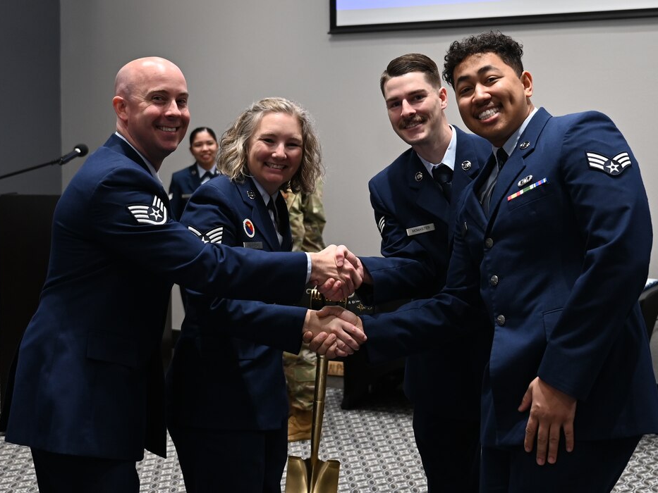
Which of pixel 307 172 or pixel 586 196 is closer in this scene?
pixel 586 196

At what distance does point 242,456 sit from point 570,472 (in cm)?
76

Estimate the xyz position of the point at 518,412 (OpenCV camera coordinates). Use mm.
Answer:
(371, 325, 1500)

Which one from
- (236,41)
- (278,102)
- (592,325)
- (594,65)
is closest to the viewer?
(592,325)

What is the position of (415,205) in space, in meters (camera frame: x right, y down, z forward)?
(0.25, -0.12, 2.21)

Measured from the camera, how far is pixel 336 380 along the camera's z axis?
5051mm

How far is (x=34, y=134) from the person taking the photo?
20.5ft

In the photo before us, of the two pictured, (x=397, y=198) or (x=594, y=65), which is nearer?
(x=397, y=198)

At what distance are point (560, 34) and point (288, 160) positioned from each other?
3.22m

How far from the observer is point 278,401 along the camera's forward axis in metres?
1.88

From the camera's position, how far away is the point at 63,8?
6.39m

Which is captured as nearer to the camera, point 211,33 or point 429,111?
point 429,111

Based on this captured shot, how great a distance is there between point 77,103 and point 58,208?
5022 mm

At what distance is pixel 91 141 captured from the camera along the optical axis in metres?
6.38

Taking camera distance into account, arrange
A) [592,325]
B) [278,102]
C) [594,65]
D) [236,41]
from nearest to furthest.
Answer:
[592,325] < [278,102] < [594,65] < [236,41]

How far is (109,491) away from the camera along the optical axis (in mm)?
1663

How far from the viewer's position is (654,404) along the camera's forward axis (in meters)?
1.44

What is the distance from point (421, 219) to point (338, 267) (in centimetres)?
29

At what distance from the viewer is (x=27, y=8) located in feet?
19.9

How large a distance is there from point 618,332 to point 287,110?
109 centimetres

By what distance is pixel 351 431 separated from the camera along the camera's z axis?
402 centimetres

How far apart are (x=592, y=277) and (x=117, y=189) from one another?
997mm

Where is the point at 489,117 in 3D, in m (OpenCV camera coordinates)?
(0.34, -0.27, 1.64)
